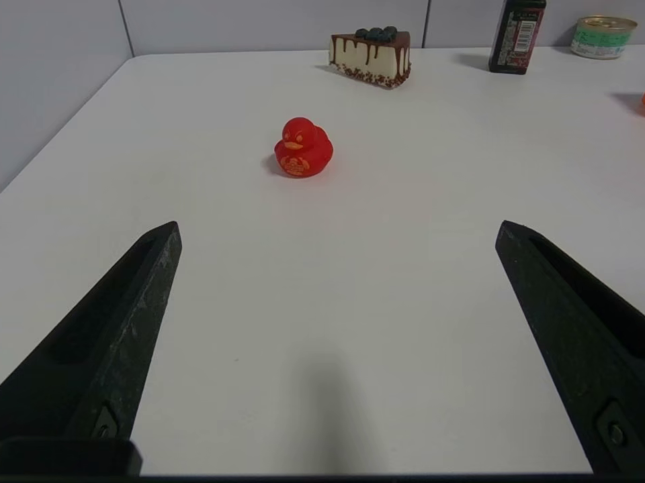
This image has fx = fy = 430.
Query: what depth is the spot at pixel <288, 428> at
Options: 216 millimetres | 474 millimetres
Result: 216 millimetres
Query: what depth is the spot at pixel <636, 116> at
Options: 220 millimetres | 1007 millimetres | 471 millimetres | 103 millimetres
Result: 471 millimetres
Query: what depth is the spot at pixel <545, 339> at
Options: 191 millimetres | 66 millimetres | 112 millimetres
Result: 112 millimetres
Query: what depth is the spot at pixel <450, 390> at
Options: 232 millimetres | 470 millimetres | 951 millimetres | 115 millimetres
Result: 232 millimetres
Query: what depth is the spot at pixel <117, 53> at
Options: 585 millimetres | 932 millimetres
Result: 585 millimetres
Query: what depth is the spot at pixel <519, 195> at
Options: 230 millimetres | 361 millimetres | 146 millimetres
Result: 361 millimetres
